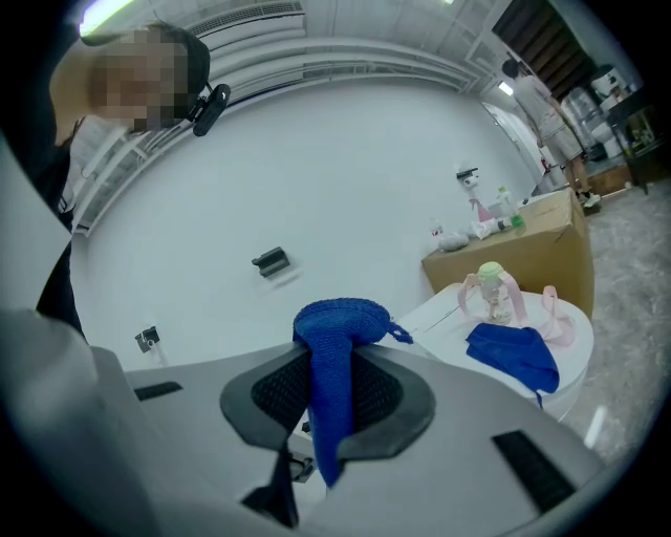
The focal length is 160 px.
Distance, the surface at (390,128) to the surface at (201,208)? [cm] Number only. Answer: 164.5
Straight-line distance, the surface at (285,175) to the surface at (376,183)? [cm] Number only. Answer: 61.8
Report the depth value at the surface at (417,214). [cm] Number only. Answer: 99.2
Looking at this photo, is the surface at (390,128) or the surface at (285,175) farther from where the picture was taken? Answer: surface at (390,128)
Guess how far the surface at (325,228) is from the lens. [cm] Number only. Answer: 92.0
